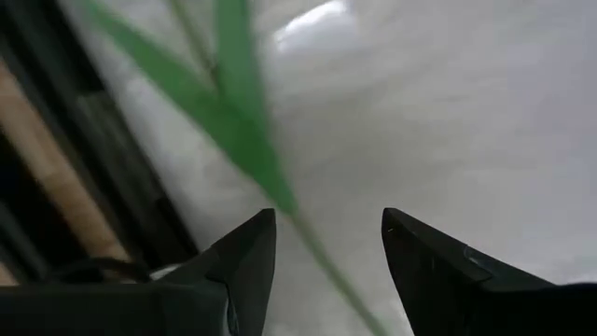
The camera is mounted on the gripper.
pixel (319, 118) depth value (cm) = 13.3
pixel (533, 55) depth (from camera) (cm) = 12.8
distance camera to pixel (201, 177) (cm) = 14.1
